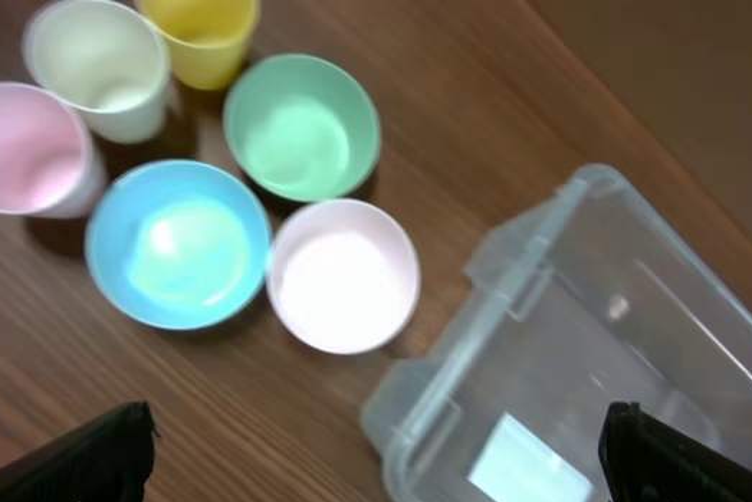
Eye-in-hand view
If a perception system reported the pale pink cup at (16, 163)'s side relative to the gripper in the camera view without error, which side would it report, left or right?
Left.
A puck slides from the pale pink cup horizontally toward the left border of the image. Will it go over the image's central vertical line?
No.
